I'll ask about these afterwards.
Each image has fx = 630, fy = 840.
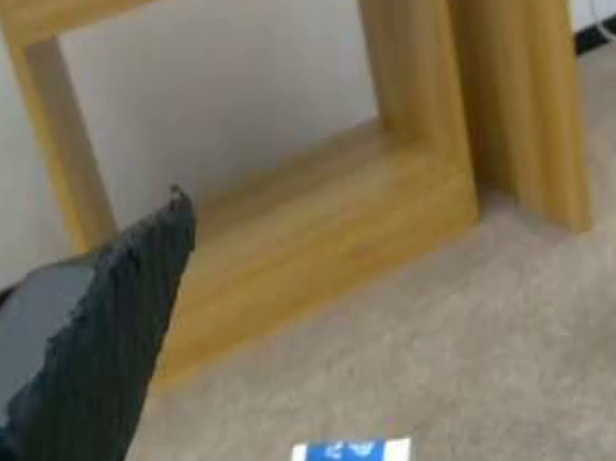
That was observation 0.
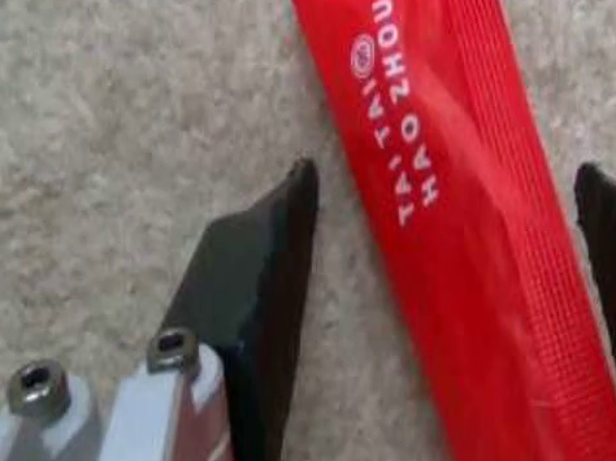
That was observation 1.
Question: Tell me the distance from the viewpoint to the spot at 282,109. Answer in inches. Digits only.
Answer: 6.1

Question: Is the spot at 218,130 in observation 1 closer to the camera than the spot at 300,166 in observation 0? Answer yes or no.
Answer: yes

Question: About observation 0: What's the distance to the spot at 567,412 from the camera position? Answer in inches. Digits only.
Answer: 23.9

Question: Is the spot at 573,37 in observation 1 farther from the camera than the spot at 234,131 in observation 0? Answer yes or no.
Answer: no

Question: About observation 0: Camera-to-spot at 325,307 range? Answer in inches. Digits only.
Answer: 36.7

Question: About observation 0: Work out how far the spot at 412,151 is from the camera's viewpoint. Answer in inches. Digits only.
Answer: 42.1

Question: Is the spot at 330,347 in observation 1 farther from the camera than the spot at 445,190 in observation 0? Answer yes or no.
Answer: no

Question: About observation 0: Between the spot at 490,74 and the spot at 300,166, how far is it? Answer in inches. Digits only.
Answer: 14.9

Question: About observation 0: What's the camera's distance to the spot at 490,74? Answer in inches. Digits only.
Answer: 37.4

